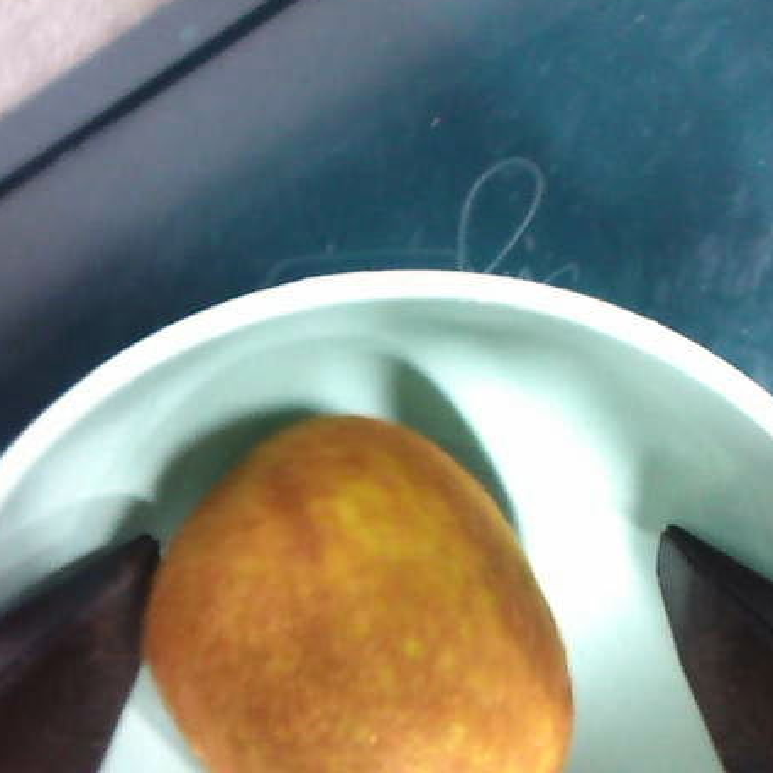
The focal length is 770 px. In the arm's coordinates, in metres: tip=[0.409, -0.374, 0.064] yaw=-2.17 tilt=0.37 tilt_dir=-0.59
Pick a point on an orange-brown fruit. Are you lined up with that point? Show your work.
Orange-brown fruit: pixel (359, 604)
Where the gripper would land: (419, 552)
Offset right in the picture ~ -0.008 m
Offset up in the picture ~ -0.002 m
Picture right, in the arm's axes = (cos(yaw), sin(yaw)) = (cos(-2.17), sin(-2.17)) = (-0.564, -0.826)
Picture up, in the arm's axes = (-sin(yaw), cos(yaw)) = (0.826, -0.564)
Move = offset right * picture right + offset up * picture up = -0.008 * (-0.564, -0.826) + (-0.002) * (0.826, -0.564) = (0.003, 0.008) m
Goal = tip + move = (0.409, -0.374) + (0.003, 0.008) = (0.412, -0.366) m
Distance to move = sqrt(0.003**2 + 0.008**2) = 0.009 m
Lined up (within 0.02 m)? 0.009 < 0.02, so yes
